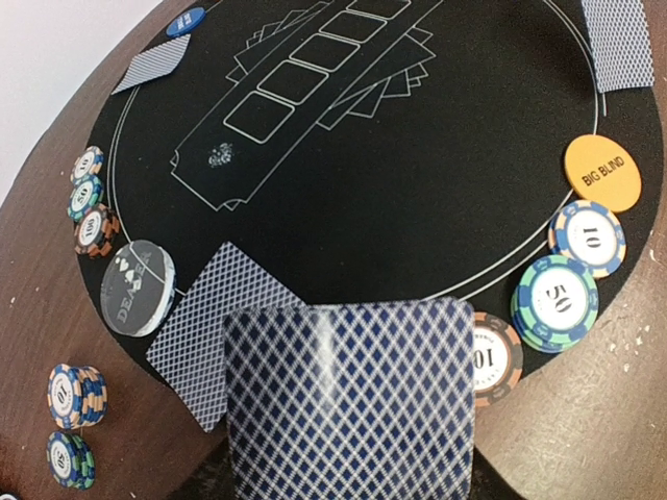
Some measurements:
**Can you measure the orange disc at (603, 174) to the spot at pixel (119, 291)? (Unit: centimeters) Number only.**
29.1

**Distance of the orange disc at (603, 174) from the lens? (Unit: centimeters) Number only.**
14.9

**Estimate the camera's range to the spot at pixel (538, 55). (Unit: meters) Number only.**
0.186

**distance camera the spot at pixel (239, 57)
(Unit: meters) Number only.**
0.247

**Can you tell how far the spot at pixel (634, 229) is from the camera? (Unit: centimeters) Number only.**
13.9

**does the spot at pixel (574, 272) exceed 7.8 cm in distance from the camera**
yes

